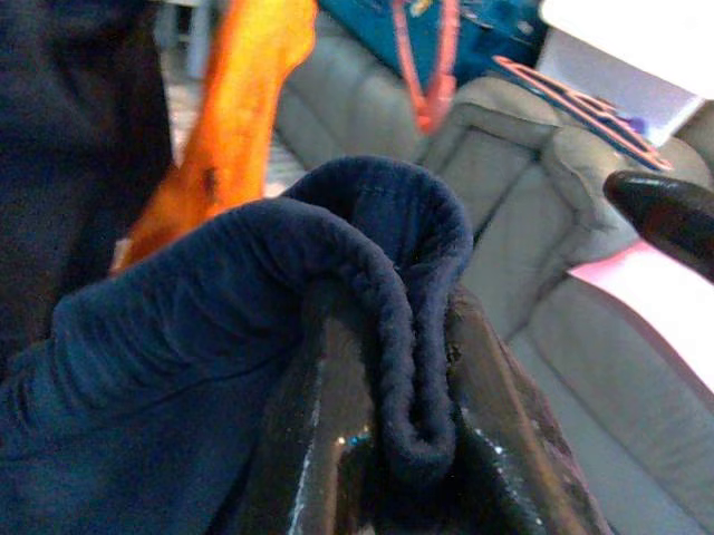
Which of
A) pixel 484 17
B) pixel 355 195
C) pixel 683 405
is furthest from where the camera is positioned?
pixel 484 17

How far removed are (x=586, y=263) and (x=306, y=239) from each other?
0.820 metres

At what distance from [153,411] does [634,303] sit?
0.764 meters

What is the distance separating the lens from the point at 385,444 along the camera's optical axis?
0.058 m

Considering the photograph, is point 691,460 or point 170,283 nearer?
point 170,283

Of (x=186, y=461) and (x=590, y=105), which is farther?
(x=590, y=105)

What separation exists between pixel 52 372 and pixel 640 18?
104.1 centimetres

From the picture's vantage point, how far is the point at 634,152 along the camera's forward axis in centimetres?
77.3

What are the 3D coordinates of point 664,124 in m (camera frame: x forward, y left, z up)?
(0.879, -0.596, 0.287)

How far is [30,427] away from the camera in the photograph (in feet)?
0.375

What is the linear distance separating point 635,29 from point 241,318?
1.011 m

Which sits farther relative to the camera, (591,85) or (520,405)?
(591,85)

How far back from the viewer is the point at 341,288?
7.7 centimetres

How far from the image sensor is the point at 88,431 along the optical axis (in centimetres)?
11.6

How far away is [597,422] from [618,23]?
74.3 centimetres

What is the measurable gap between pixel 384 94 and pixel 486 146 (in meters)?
0.272

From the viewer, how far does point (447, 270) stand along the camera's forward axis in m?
0.077

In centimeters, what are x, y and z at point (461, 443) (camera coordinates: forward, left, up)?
(5.7, -1.3, -2.2)

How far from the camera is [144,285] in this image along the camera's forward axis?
104 mm

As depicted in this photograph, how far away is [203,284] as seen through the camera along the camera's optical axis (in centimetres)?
9.9

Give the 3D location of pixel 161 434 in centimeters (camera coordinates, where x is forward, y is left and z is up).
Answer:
(11.5, 5.1, -4.2)

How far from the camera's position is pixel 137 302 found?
0.344 ft

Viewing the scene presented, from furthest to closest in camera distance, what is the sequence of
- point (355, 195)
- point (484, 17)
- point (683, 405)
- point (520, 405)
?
point (484, 17) → point (683, 405) → point (355, 195) → point (520, 405)
